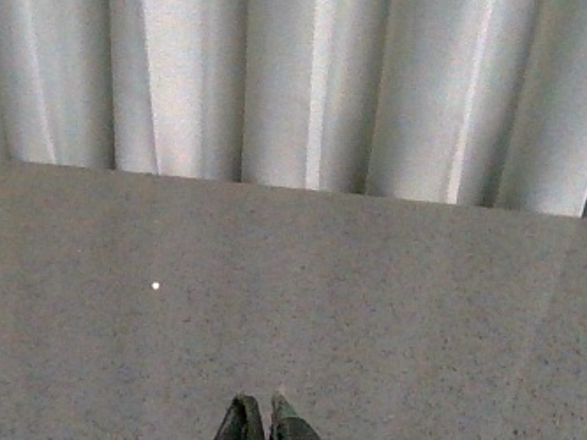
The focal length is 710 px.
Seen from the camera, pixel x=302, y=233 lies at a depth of 66.6 cm.
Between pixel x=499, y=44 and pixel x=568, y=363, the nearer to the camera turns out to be pixel x=568, y=363.
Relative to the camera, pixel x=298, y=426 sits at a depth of 9.2 cm.
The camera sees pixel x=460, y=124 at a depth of 68.8 cm.
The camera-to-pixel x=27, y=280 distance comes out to 55.3 cm.
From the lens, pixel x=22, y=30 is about 66.4 cm away.
